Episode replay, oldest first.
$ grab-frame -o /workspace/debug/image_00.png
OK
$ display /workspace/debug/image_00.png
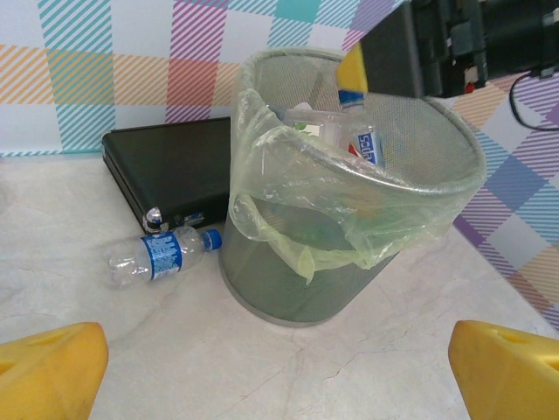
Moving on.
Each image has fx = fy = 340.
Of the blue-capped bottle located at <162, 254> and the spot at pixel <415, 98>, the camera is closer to the spot at pixel <415, 98>.
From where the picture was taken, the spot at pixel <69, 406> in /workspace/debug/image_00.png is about 7.8 centimeters away.
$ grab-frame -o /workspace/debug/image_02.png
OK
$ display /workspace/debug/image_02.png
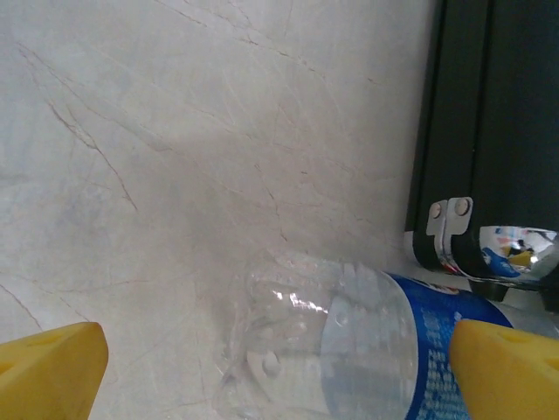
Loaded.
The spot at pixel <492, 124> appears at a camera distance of 11.3 centimeters.
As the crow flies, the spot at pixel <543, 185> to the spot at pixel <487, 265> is 2.8 centimeters.
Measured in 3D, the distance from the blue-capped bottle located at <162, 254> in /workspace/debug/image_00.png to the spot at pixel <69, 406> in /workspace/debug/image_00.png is 36.7 centimeters.
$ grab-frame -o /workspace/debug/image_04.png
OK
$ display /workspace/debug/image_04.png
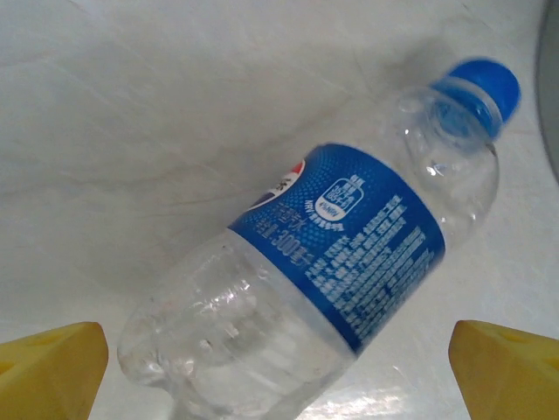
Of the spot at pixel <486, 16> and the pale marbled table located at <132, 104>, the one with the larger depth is the spot at pixel <486, 16>.
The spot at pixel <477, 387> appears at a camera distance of 8.2 centimeters.
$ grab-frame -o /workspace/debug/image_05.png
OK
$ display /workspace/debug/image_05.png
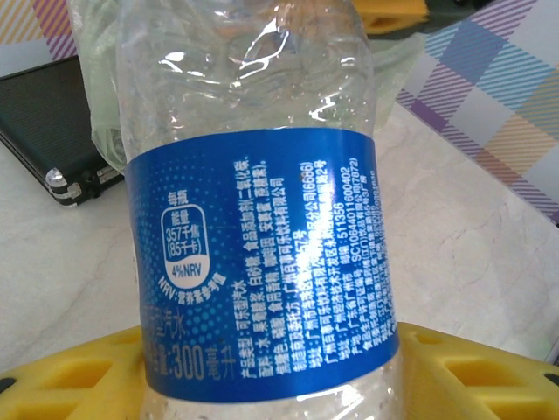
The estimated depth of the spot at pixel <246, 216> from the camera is 6.3 centimeters.
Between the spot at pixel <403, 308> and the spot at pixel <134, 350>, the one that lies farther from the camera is the spot at pixel <403, 308>.
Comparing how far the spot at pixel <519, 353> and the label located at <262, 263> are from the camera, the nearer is the label located at <262, 263>.
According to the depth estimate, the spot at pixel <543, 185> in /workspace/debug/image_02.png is 9.9 centimeters from the camera.
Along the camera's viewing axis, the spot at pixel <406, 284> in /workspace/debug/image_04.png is 9.5 centimeters out.
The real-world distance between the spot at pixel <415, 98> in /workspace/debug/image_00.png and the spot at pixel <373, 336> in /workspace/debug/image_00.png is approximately 37.4 centimeters.
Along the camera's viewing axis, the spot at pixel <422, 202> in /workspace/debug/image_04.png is 9.5 centimeters out.
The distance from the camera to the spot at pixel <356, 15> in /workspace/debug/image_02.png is 16.4 centimeters.
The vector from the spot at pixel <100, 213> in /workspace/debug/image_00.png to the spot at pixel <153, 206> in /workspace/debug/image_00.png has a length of 10.8 centimeters.
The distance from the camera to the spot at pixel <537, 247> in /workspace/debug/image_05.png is 53.5 centimeters.
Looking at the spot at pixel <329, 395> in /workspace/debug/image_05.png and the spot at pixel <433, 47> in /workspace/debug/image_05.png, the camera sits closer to the spot at pixel <329, 395> in /workspace/debug/image_05.png.
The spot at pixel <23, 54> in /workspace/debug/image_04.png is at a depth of 12.3 centimeters.
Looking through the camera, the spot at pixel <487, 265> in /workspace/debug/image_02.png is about 10.9 centimeters away.
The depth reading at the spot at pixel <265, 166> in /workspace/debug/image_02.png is 14.7 centimeters.
